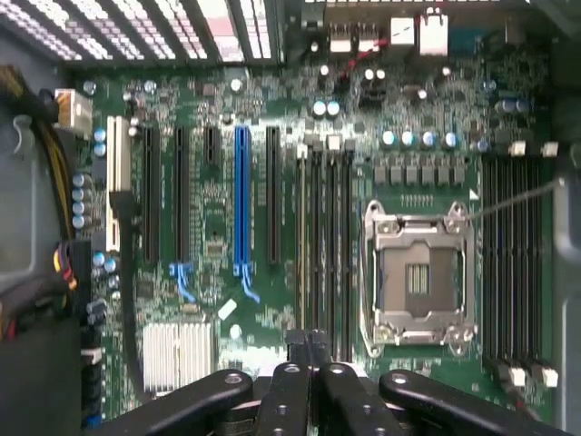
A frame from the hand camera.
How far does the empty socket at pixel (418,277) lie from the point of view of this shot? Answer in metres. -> I'd say 0.236m.
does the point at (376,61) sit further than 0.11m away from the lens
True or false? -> true
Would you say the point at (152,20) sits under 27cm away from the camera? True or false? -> true
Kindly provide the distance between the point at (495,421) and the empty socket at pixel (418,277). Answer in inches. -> That's roughly 6.3in.
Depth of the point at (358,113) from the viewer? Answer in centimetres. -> The point at (358,113) sits about 24.0cm away.
